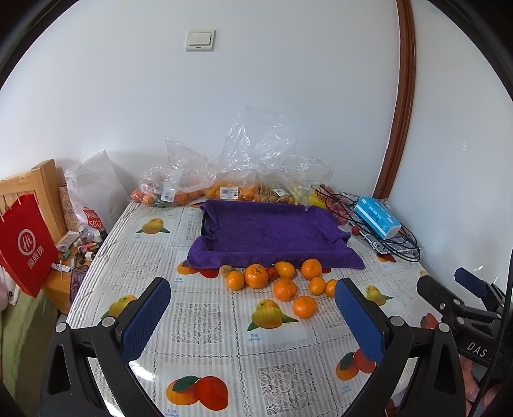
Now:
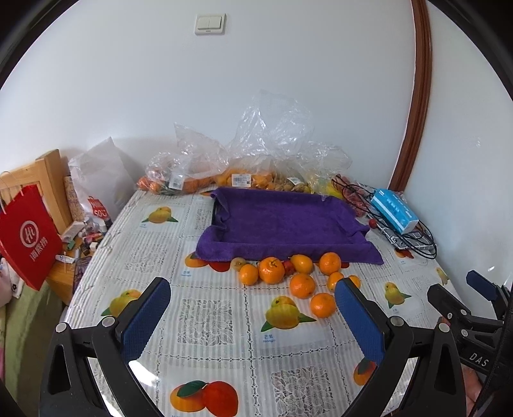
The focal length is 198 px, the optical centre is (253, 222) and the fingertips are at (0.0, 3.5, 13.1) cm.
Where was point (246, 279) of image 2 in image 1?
[233, 284]
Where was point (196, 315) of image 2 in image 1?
[188, 317]
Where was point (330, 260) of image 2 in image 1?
[311, 266]
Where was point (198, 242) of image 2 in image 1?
[189, 251]
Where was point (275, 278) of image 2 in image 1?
[260, 283]
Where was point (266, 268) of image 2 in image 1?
[251, 274]
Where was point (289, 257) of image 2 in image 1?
[273, 263]
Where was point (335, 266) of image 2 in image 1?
[315, 271]
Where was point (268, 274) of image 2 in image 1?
[253, 279]
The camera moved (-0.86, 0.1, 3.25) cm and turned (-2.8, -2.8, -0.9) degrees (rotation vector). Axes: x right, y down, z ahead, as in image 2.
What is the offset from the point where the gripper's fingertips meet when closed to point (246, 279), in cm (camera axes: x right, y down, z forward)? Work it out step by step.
In image 1: (233, 284)
Lens distortion: small
Without the rotation = (233, 284) rotated by (2.8, 2.8, 0.9) degrees = (242, 273)
Disparity in y = 273 - 279 = -6 px, too small to triangulate
Estimated depth ≈ 30.0 cm
Right of the camera ≈ -1.1 cm
Down from the camera ≈ 8.9 cm
Offset = (right, down, depth) - fingertips = (-1.1, 8.9, 30.0) - (0.0, 3.5, 13.1) = (-1.1, 5.4, 16.9) cm
Would the fingertips close on that exact spot? no
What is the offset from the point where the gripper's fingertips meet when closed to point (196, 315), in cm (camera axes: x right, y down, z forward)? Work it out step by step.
In image 1: (188, 317)
Lens distortion: too large to triangulate
Estimated depth ≈ 25.3 cm
Right of the camera ≈ -8.1 cm
Down from the camera ≈ 13.3 cm
Offset = (right, down, depth) - fingertips = (-8.1, 13.3, 25.3) - (0.0, 3.5, 13.1) = (-8.1, 9.8, 12.2) cm
Would the fingertips close on that exact spot? no
